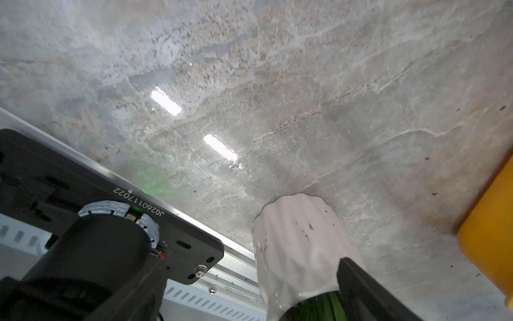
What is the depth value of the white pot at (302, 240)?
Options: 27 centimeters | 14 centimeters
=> 14 centimeters
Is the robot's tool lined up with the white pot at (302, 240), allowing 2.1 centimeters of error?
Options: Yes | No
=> No
